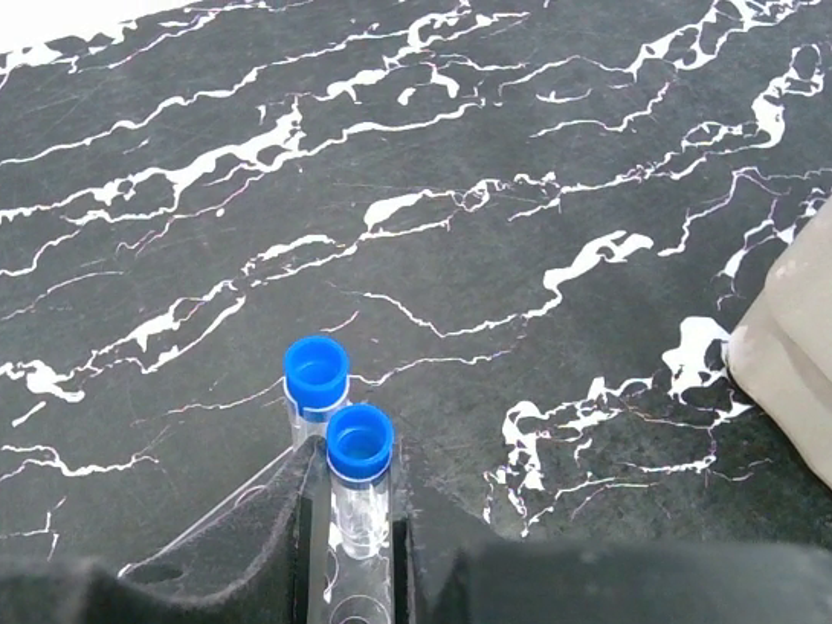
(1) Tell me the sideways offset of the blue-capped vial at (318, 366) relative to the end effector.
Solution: 0.7 centimeters to the left.
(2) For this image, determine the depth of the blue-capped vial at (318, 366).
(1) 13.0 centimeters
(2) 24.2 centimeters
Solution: (1) 13.0 centimeters
